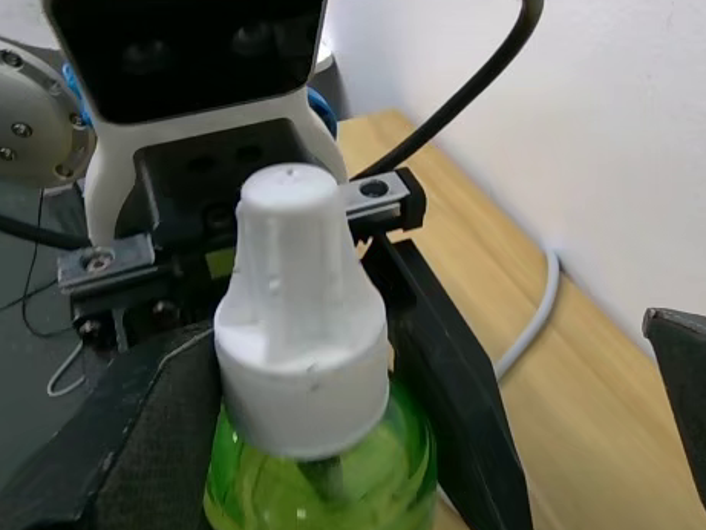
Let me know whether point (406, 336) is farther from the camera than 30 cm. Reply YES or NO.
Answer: NO
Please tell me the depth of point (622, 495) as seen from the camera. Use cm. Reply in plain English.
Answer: About 26.3 cm from the camera.
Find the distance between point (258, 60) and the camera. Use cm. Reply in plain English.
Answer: That's 11.9 cm.
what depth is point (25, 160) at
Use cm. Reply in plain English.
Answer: Close to 22.0 cm.
